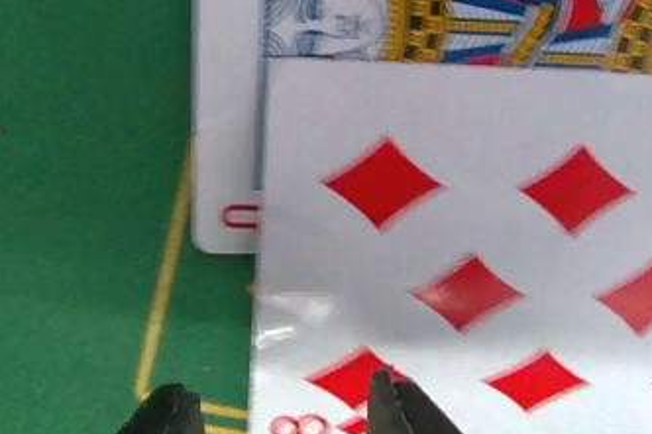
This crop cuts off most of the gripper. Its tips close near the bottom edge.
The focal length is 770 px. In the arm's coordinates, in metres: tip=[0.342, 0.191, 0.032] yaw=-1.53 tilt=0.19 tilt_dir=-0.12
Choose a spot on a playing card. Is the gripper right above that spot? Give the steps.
Playing card: at (601, 260)
Where the gripper would land: (284, 365)
Offset right in the picture ≈ 0.046 m
Offset up in the picture ≈ 0.014 m
Picture right, in the arm's axes = (cos(yaw), sin(yaw)) = (cos(-1.53), sin(-1.53)) = (0.041, -0.999)
Picture up, in the arm's axes = (-sin(yaw), cos(yaw)) = (0.999, 0.041)
Move = offset right × picture right + offset up × picture up = 0.046 × (0.041, -0.999) + 0.014 × (0.999, 0.041) = (0.016, -0.045) m
Target = tip + move = (0.342, 0.191) + (0.016, -0.045) = (0.358, 0.146) m
Length of the move = √(0.016² + (-0.045)²) = 0.048 m
Lined up (within 0.02 m)? 0.048 ≥ 0.02, so no
